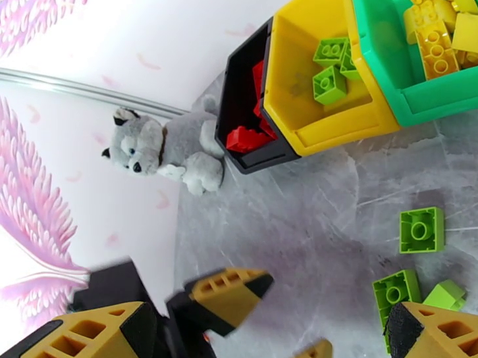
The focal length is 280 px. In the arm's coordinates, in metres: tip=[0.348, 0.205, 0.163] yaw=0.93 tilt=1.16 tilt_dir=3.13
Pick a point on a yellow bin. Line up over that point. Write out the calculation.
Yellow bin: at (321, 14)
Going straight down, the gripper lands at: (433, 287)
Error right in the image ≈ -0.038 m
Error up in the image ≈ 0.304 m
Image right, in the arm's axes = (cos(yaw), sin(yaw)) = (cos(0.93), sin(0.93)) = (0.598, 0.802)
Image up, in the arm's axes = (-sin(yaw), cos(yaw)) = (-0.802, 0.598)
Move = error right × image right + error up × image up = -0.038 × (0.598, 0.802) + 0.304 × (-0.802, 0.598) = (-0.267, 0.151) m
Goal = tip + move = (0.348, 0.205) + (-0.267, 0.151) = (0.081, 0.356) m
Distance to move = √((-0.267)² + 0.151²) = 0.307 m
Already lined up (within 0.02 m)? 0.307 ≥ 0.02, so no
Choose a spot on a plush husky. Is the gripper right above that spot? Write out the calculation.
Plush husky: at (180, 150)
Going straight down, the gripper lands at: (433, 287)
Error right in the image ≈ -0.346 m
Error up in the image ≈ 0.233 m
Image right, in the arm's axes = (cos(yaw), sin(yaw)) = (cos(0.93), sin(0.93)) = (0.598, 0.802)
Image up, in the arm's axes = (-sin(yaw), cos(yaw)) = (-0.802, 0.598)
Move = error right × image right + error up × image up = -0.346 × (0.598, 0.802) + 0.233 × (-0.802, 0.598) = (-0.394, -0.138) m
Goal = tip + move = (0.348, 0.205) + (-0.394, -0.138) = (-0.046, 0.067) m
Distance to move = √((-0.394)² + (-0.138)²) = 0.417 m
Lined up (within 0.02 m)? 0.417 ≥ 0.02, so no
